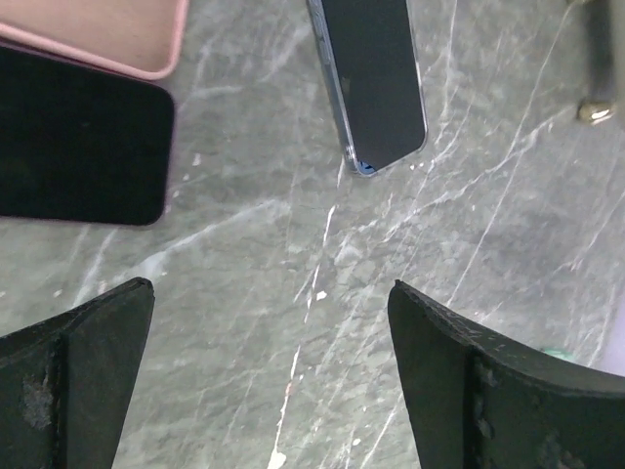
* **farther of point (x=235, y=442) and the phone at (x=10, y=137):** point (x=235, y=442)
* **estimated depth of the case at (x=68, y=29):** 17.5 centimetres
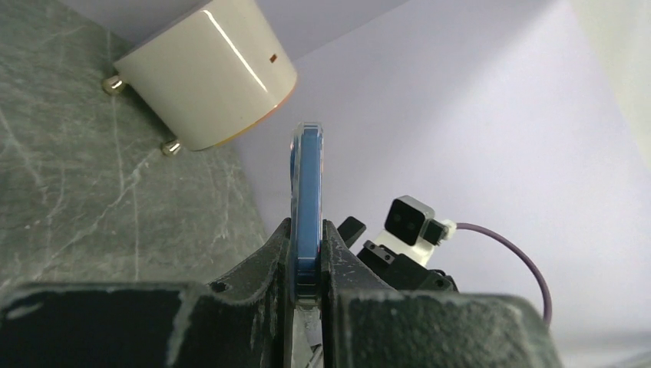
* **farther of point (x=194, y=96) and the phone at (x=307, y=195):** point (x=194, y=96)
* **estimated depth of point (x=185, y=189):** 57.6 centimetres
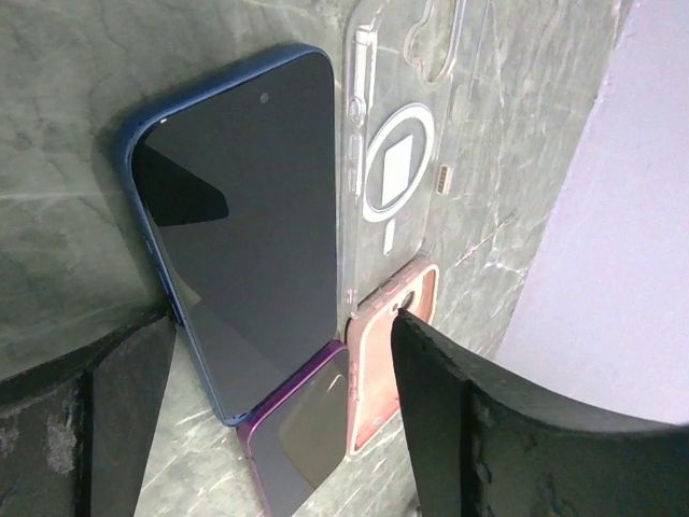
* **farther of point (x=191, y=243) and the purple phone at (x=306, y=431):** the purple phone at (x=306, y=431)
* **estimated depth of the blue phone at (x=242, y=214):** 14.1 centimetres
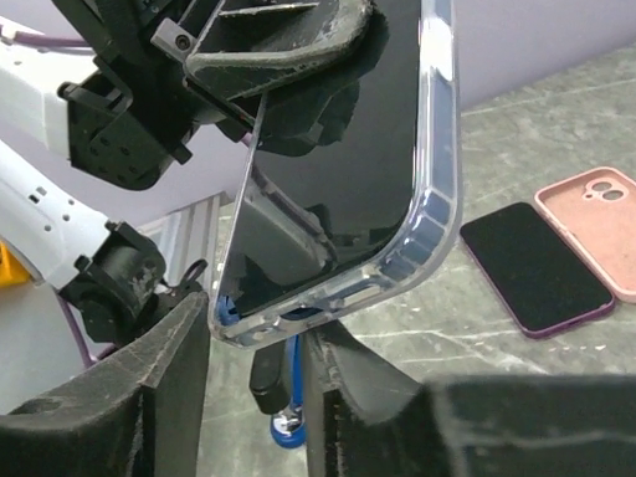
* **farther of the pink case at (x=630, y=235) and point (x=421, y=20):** the pink case at (x=630, y=235)
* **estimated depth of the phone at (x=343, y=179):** 12.0 centimetres
